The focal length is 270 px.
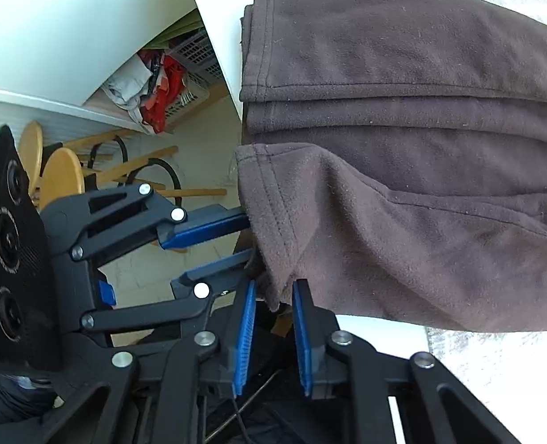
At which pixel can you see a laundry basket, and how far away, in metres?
(183, 88), 1.029 metres

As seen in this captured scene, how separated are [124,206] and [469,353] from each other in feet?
0.899

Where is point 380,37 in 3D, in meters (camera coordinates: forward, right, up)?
(0.158, 0.080, 0.137)

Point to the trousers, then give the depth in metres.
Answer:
(427, 141), 0.168 metres

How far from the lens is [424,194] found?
173 millimetres

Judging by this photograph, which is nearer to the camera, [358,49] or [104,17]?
[358,49]

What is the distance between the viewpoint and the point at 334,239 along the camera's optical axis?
0.476ft

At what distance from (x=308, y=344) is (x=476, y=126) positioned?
18.2cm

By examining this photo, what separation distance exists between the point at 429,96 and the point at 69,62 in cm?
99.5

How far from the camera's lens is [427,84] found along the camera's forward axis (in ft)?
0.496

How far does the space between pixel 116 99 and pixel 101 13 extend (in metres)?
0.520

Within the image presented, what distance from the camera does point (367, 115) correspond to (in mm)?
173

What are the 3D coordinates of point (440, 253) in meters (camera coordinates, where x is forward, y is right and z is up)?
(0.160, 0.113, -0.022)

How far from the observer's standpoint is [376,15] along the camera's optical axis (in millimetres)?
155

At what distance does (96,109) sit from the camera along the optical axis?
36.55 inches

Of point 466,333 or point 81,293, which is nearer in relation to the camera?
point 81,293

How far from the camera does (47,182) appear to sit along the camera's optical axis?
76.9 centimetres

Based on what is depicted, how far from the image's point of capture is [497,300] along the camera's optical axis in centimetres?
14.5
